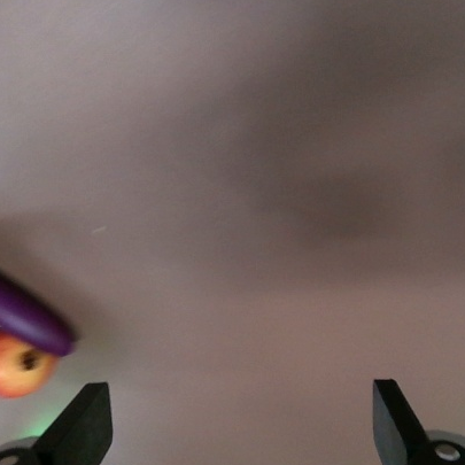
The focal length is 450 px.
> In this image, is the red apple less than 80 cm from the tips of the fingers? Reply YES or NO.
YES.
